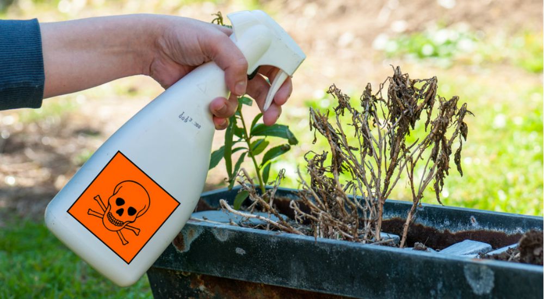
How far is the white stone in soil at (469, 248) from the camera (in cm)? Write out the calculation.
Edges: (441, 250), (491, 250)
Actual size ≈ 4.2 cm
Apparent size = 491 - 441 = 50 px
Focal length ≈ 1260 px
Distance from the camera = focal length × actual size / apparent size = 1260 × 4.2 / 50 = 105.8 cm
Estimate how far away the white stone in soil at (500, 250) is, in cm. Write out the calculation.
Edges: (486, 254), (518, 244)
Actual size ≈ 2.7 cm
Apparent size = √((518 - 486)² + (254 - 244)²) = 34 px
Distance from the camera = focal length × actual size / apparent size = 1260 × 2.7 / 34 = 100.1 cm
